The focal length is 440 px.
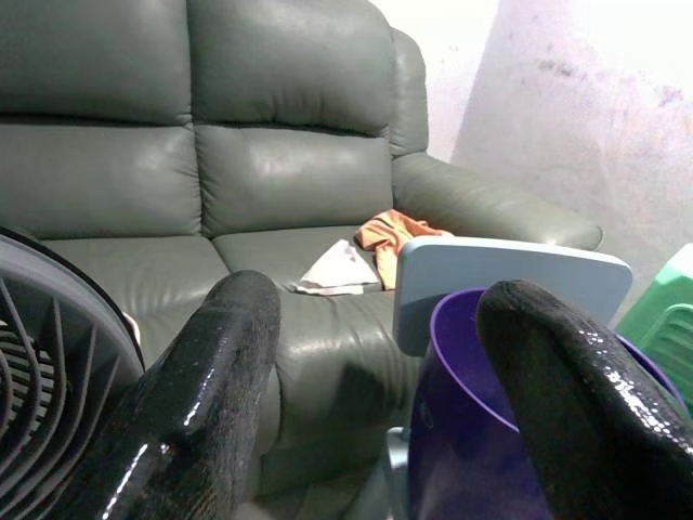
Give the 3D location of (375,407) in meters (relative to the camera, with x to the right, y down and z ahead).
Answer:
(0.043, 0.254, 0.748)

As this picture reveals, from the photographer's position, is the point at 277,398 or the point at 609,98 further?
the point at 609,98

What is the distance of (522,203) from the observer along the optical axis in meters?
1.058

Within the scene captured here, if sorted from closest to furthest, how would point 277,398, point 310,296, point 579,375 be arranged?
point 579,375, point 277,398, point 310,296

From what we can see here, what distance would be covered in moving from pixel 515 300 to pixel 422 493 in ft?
1.873

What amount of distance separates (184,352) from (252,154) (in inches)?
41.03

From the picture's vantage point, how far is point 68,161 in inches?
34.58

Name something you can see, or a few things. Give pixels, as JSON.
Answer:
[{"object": "bin", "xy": [466, 434]}]

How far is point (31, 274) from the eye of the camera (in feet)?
0.576

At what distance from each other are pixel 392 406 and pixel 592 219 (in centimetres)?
95.5

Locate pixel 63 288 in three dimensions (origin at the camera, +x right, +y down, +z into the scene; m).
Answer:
(-0.123, 0.013, 0.188)

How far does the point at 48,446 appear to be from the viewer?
0.221 meters

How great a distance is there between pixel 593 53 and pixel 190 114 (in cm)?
116.7

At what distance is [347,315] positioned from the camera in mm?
782

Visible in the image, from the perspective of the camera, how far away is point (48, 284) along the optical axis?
0.181 metres

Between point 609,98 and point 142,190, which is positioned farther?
point 609,98

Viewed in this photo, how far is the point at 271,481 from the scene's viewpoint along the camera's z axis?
827 mm

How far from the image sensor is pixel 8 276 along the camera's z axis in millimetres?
168
